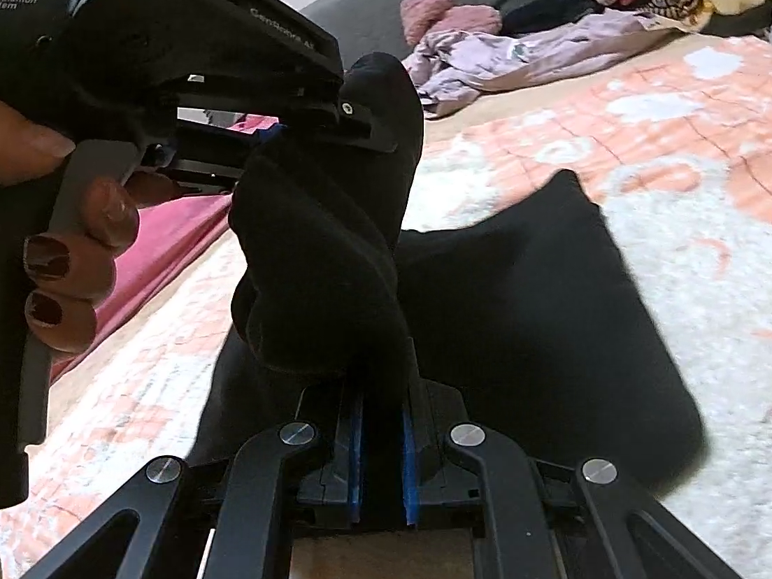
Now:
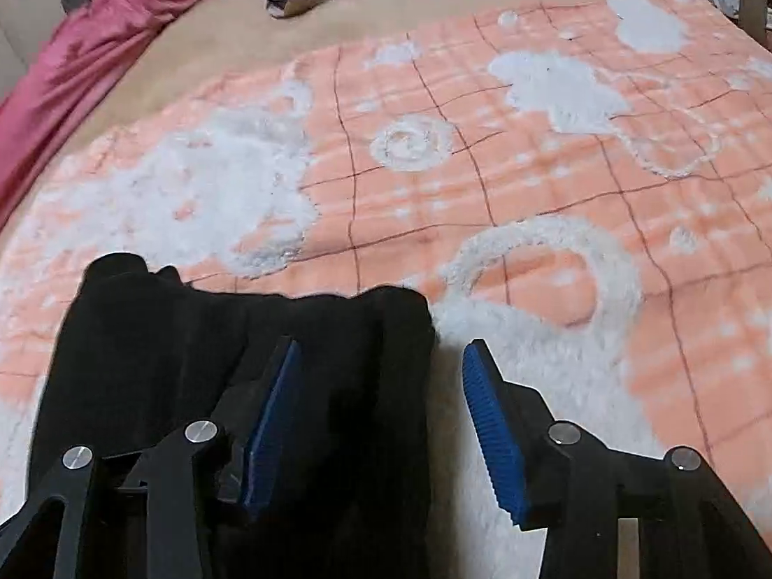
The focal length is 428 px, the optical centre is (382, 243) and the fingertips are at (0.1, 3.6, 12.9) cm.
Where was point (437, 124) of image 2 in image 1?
[580, 140]
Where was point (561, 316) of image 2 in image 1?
[680, 187]
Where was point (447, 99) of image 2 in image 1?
[581, 130]
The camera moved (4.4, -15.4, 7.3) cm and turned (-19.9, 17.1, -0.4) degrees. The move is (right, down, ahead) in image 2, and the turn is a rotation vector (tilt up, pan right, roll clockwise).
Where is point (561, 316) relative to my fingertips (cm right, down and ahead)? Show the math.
Same point in image 1: (680, 187)
Lens distortion: large, but it has little effect on this depth
With the camera's turn undone = (680, 187) rotated by (19.9, -17.1, 0.4) degrees = (539, 44)
Parallax in y = 44 − 316 = -272 px
Pixels from centre = 44 − 243 = -199 px
Depth = (focal length × move down − pixels from centre × move ahead) / parallax = (428 × (-15.4) − (-199) × 7.3) / (-272) = (-6591.2 − (-1452.7)) / (-272) = -5138.5 / (-272) = 18.9 cm
Right of the camera ≈ 8.5 cm
Down from the camera ≈ 3.5 cm
From the fingertips = (right, down, depth) − fingertips = (8.5, 3.5, 18.9) − (0.1, 3.6, 12.9) = (8.4, -0.1, 6.0) cm
Between the fingers? no
